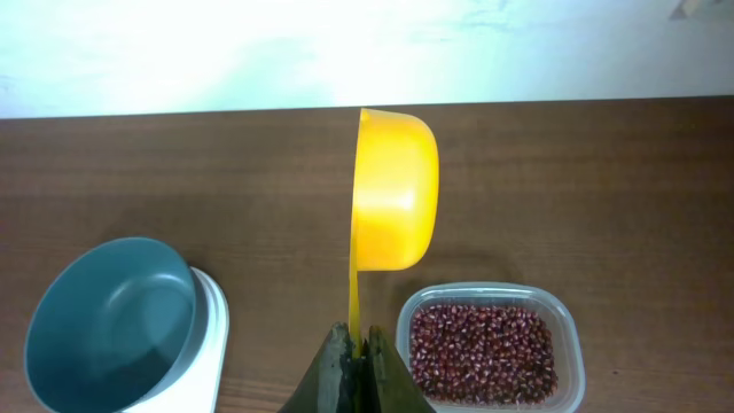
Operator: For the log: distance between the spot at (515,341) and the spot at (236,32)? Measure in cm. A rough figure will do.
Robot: ~47 cm
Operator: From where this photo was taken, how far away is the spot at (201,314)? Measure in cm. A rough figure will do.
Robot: It's about 36 cm away.
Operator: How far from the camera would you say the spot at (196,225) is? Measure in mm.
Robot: Around 507 mm.
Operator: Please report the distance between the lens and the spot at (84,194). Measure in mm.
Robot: Looks like 549 mm.
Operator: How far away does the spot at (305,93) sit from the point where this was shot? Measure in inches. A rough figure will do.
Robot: Roughly 22 in.
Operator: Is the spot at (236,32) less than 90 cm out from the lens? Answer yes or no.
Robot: Yes.
